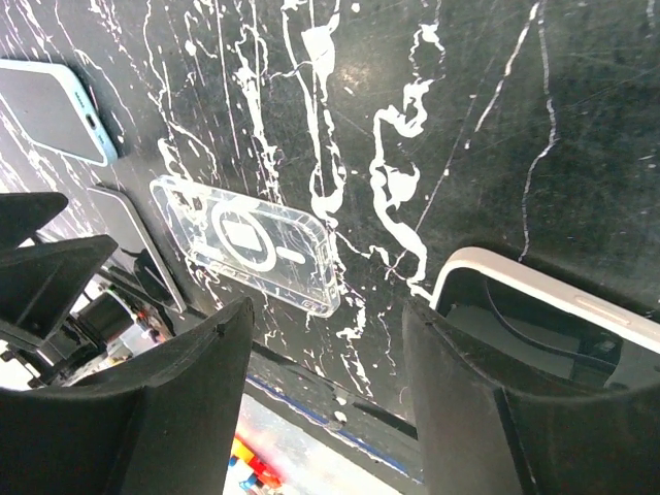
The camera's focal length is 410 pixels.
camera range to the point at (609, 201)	12.5 cm
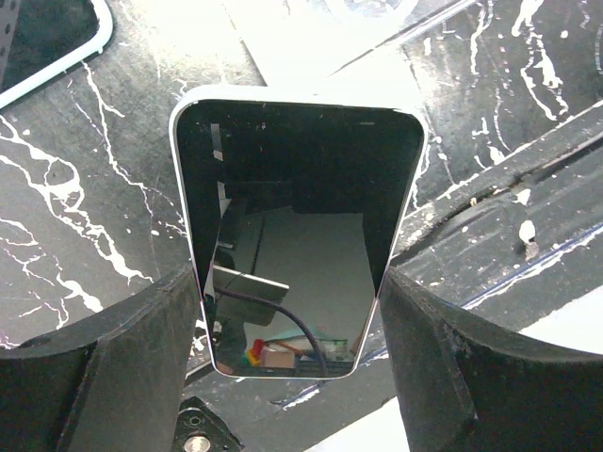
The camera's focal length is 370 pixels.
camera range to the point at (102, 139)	20.0 cm
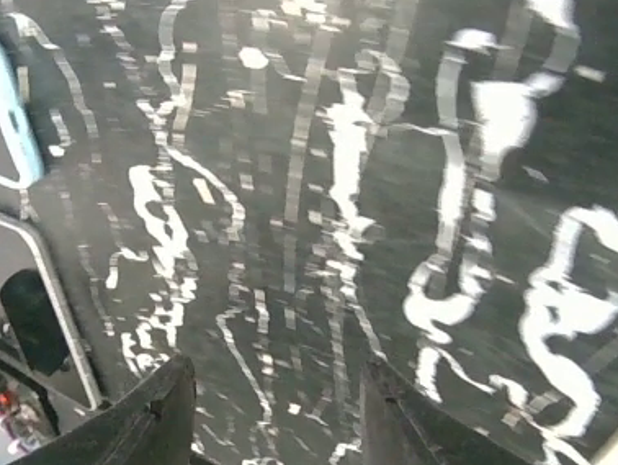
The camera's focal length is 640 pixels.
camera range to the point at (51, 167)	30.8 cm
